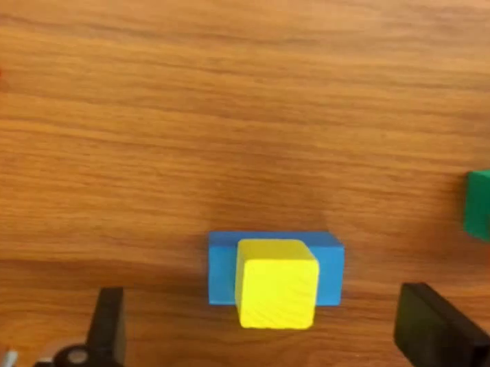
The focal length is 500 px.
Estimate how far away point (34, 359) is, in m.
0.295
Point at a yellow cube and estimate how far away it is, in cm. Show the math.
Location: (276, 263)
Opposite edges: (275, 328), (278, 240)
Size in pixels = √((278 - 275)² + (328 - 240)²) = 88 px
Real size ≈ 4.0 cm
Distance = focal length × real size / size in pixels = 500 × 4.0 / 88 = 22.7 cm
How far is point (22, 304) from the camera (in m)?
0.284
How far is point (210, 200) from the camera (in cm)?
26.1
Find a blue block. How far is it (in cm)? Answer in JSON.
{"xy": [329, 251], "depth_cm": 24.1}
